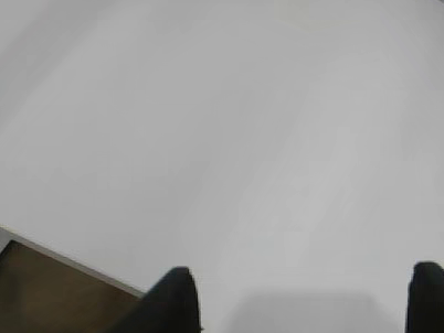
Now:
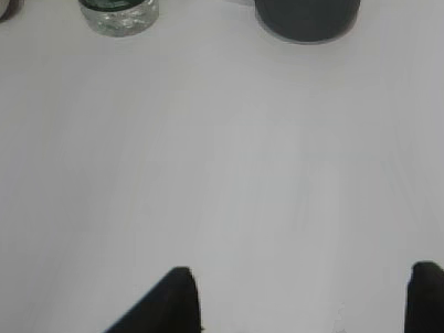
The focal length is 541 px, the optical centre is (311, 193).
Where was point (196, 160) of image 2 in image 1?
[323, 111]
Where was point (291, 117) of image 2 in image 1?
[431, 86]
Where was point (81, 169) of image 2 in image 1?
[211, 94]
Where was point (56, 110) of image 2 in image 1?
[199, 29]
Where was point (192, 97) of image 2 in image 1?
[333, 43]
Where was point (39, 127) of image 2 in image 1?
[180, 43]
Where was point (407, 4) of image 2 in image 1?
out of view
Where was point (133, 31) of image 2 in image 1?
out of view
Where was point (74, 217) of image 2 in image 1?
[196, 142]
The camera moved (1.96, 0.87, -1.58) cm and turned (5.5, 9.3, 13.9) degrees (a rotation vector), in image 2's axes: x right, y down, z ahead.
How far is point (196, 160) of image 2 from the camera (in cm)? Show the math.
Same point in image 1: (323, 111)
Lens distortion: small
Without the rotation = (323, 111) rotated by (-5.5, -9.3, -13.9) degrees = (222, 173)
Parallax in x = 222 − 196 = 26 px
Pixels from centre = 222 − 311 = -89 px
Depth = (focal length × move right − pixels from centre × move ahead) / parallax = (541 × 1.96 − (-89) × (-1.58)) / 26 = (1060.36 − 140.62) / 26 = 919.74 / 26 = 35.4 cm
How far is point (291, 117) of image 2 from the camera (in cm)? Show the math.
Same point in image 1: (431, 86)
Lens distortion: small
Without the rotation = (431, 86) rotated by (-5.5, -9.3, -13.9) degrees = (319, 126)
Parallax in x = 319 − 291 = 28 px
Pixels from centre = 319 − 311 = 8 px
Depth = (focal length × move right − pixels from centre × move ahead) / parallax = (541 × 1.96 − 8 × (-1.58)) / 28 = (1060.36 − (-12.64)) / 28 = 1073 / 28 = 38.3 cm
